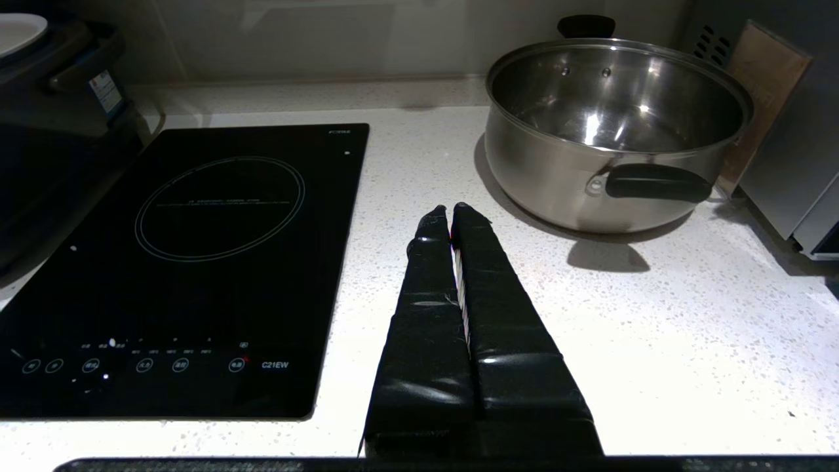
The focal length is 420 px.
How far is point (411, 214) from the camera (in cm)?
41.1
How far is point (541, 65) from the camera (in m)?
0.443
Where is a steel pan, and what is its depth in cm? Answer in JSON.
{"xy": [617, 130], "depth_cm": 43.7}
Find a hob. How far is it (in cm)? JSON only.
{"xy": [197, 262], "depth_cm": 38.0}
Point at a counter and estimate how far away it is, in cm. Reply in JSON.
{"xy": [655, 341], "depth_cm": 30.4}
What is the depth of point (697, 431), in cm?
26.0
